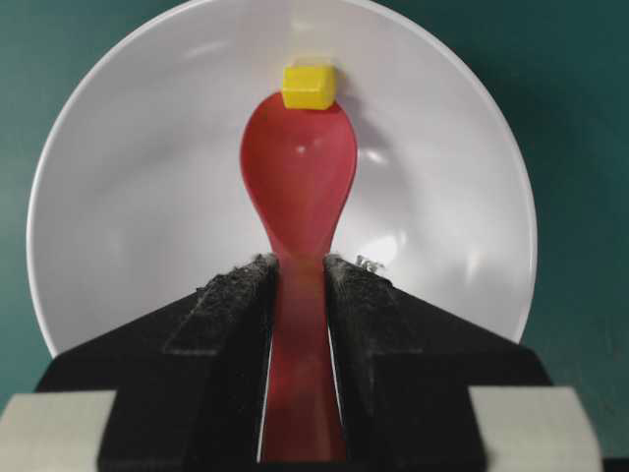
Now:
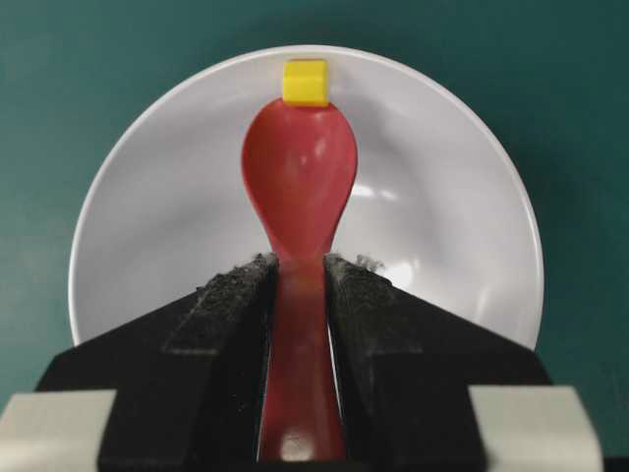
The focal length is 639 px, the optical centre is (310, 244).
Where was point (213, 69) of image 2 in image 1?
[171, 13]
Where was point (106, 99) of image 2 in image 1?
[59, 27]
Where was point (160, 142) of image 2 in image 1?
[117, 96]
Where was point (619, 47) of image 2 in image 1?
out of view
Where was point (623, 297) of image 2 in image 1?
[614, 245]
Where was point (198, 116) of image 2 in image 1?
[157, 65]
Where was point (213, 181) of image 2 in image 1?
[181, 130]
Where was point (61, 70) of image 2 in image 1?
out of view
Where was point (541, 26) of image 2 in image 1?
out of view
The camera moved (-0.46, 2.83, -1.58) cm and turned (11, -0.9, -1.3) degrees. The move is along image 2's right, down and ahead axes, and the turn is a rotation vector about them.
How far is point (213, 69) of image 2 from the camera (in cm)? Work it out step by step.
Same point in image 1: (171, 13)
Lens distortion: small
Without the rotation = (171, 13) rotated by (-11, 0.9, 1.3) degrees = (192, 142)
Shift in y = 142 - 69 = 73 px
Pixels from centre = 142 - 244 = -102 px
Depth = (focal length · move down - pixels from centre · move ahead) / shift = (639 · 2.83 - (-102) · (-1.58)) / 73 = (1808.37 - 161.16) / 73 = 1647.21 / 73 = 22.6 cm
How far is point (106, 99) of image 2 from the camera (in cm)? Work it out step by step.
Same point in image 1: (59, 27)
Lens distortion: small
Without the rotation = (59, 27) rotated by (-11, 0.9, 1.3) degrees = (85, 153)
Shift in y = 153 - 99 = 54 px
Pixels from centre = 153 - 244 = -91 px
Depth = (focal length · move down - pixels from centre · move ahead) / shift = (639 · 2.83 - (-91) · (-1.58)) / 54 = (1808.37 - 143.78) / 54 = 1664.59 / 54 = 30.8 cm
